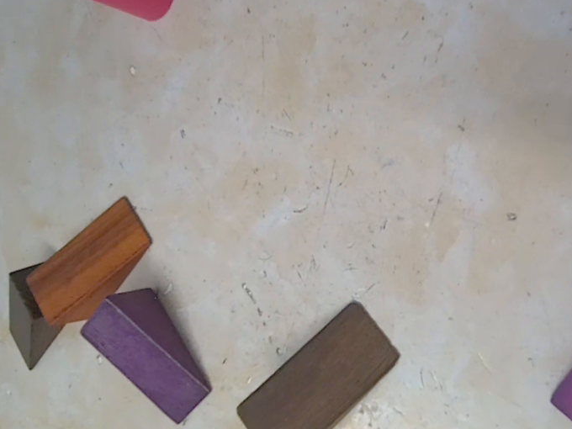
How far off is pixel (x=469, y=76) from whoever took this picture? 7.7 in
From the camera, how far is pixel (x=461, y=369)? 7.9 in
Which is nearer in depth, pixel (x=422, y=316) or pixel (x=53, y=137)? pixel (x=422, y=316)
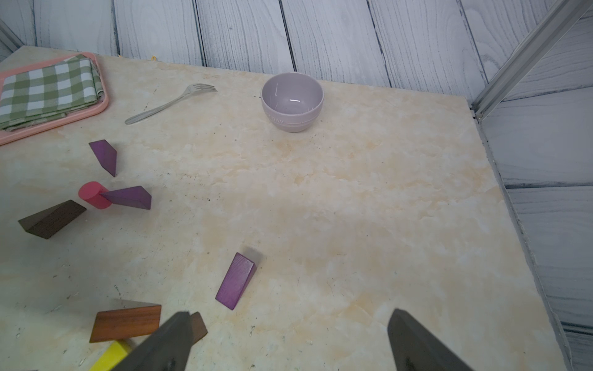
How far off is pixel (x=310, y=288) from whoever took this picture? 11.1 in
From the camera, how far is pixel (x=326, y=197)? 13.6 in
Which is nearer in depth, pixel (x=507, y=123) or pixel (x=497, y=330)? pixel (x=497, y=330)
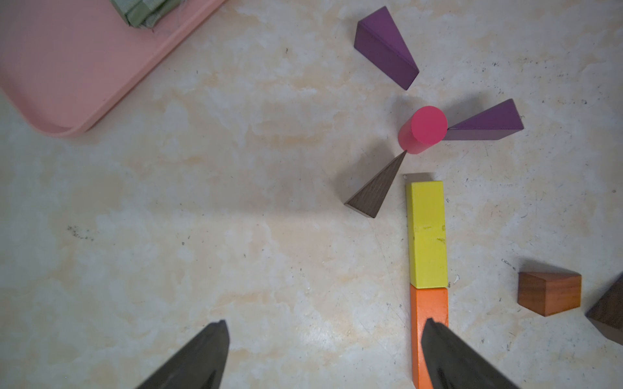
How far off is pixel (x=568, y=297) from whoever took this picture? 7.4 in
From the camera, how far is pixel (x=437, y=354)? 3.2 in
